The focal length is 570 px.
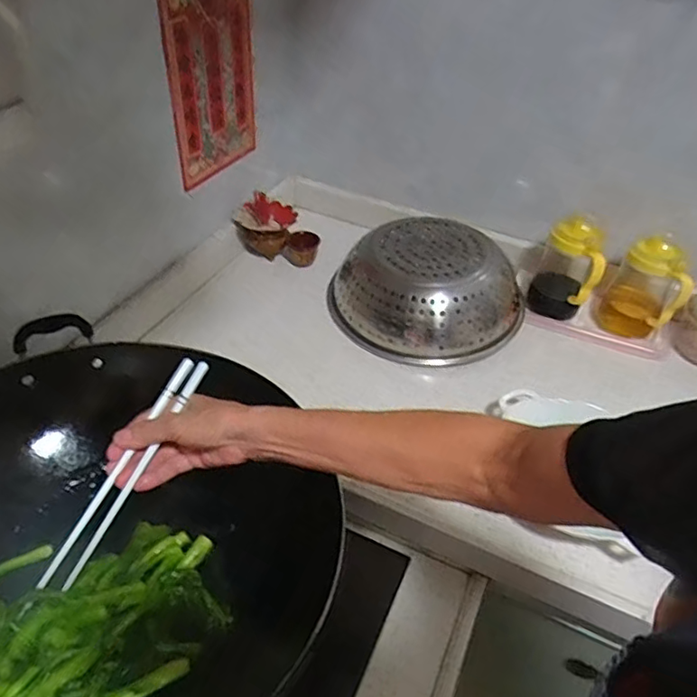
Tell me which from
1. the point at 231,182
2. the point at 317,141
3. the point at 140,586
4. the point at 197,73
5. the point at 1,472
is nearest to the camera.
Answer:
the point at 140,586

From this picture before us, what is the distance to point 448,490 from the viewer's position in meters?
0.43

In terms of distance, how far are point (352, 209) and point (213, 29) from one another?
1.362 feet

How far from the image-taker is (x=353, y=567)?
2.148 ft

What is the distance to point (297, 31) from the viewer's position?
0.94 m

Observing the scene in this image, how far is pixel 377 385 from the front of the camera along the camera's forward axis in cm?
81.8

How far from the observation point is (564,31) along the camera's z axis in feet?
2.60

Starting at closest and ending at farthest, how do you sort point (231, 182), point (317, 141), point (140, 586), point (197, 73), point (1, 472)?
1. point (140, 586)
2. point (1, 472)
3. point (197, 73)
4. point (231, 182)
5. point (317, 141)

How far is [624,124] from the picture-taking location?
897 mm

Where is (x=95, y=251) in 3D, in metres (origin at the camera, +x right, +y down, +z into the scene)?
(-0.319, -0.122, 0.718)

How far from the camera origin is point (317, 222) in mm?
1140

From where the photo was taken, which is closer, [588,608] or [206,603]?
[206,603]

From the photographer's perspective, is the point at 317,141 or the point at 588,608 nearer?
the point at 588,608

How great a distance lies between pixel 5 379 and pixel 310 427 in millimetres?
356

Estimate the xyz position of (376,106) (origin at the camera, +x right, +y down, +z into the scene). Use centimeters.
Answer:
(4.9, -43.1, 101.6)

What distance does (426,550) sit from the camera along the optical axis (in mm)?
667

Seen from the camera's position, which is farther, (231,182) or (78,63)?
(231,182)

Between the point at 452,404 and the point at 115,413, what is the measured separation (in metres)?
0.45

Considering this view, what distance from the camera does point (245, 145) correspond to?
36.81 inches

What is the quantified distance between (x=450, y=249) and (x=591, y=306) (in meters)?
0.27

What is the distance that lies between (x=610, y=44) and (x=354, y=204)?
491mm

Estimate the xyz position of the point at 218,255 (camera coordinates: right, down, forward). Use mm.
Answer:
(-218, -156, 950)

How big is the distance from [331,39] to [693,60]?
540 mm
